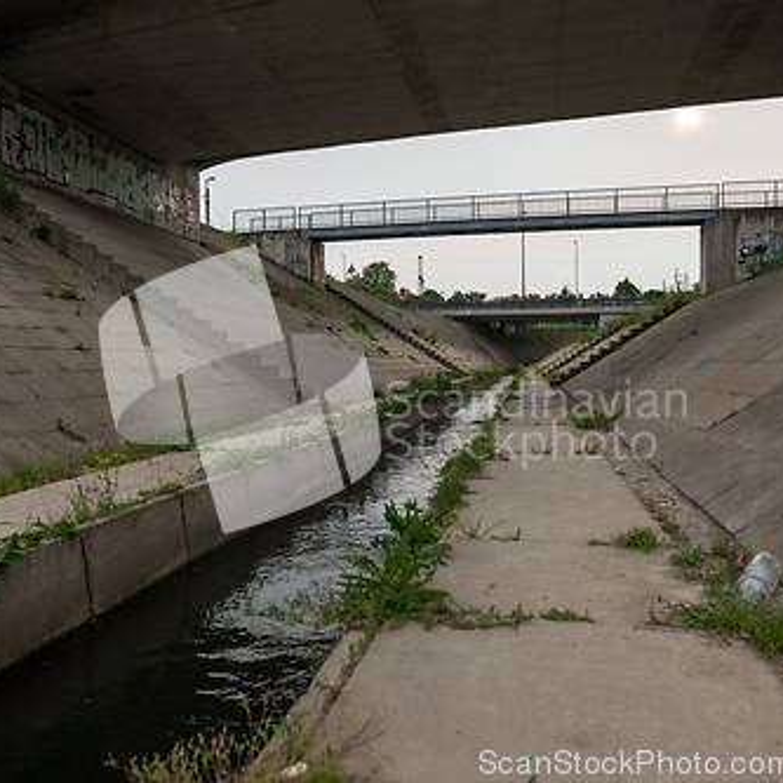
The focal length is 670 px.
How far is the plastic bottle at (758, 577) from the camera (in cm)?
393.0
